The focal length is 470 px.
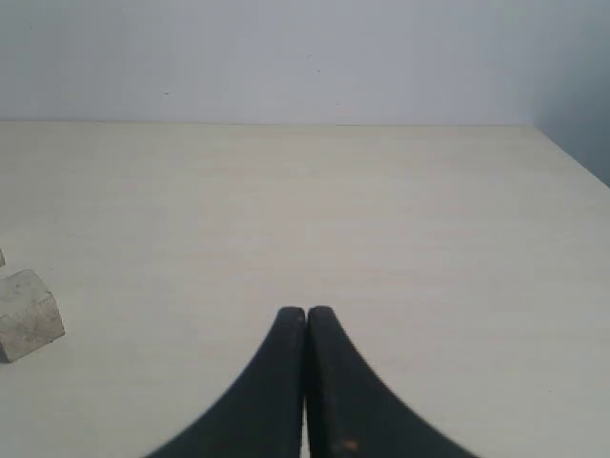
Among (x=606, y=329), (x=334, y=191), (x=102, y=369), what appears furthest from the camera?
(x=334, y=191)

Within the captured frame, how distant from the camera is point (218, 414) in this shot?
72 millimetres

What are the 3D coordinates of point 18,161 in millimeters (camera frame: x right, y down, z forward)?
(-319, -55, 531)

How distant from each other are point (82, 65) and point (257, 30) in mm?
234

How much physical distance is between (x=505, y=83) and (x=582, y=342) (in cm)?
41.3

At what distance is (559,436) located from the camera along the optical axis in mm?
294

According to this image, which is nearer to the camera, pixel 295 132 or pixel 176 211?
pixel 176 211

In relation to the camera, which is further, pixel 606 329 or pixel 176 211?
pixel 176 211

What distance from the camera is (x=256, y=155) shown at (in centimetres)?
58.7

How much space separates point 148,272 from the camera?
15.57 inches

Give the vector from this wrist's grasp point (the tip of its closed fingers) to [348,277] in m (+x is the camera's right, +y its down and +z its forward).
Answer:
(0.039, 0.025, 0.285)

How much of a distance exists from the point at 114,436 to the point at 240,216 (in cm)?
23.8

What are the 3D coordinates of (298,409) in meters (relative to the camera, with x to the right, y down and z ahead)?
(-0.001, 0.032, 0.077)

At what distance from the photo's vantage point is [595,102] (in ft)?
2.24

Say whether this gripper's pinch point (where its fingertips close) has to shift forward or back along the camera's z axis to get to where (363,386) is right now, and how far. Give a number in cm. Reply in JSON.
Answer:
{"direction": "back", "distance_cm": 4.0}

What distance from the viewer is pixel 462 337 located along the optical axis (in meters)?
0.35

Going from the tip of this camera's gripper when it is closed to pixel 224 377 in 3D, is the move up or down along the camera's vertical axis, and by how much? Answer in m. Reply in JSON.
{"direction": "down", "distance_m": 0.079}

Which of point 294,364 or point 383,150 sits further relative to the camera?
point 383,150

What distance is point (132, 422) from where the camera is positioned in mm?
286

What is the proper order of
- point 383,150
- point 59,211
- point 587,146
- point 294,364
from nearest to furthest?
point 294,364 < point 59,211 < point 383,150 < point 587,146

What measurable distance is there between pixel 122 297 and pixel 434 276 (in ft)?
0.85

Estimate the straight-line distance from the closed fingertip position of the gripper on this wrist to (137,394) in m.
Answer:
0.23

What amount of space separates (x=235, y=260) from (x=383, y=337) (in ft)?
0.48

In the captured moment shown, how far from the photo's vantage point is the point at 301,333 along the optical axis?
3.94 inches

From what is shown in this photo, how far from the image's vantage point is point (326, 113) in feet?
2.21

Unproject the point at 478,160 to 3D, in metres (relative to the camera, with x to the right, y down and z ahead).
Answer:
(0.226, -0.065, 0.609)

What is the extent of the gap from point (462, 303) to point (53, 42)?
0.57 m
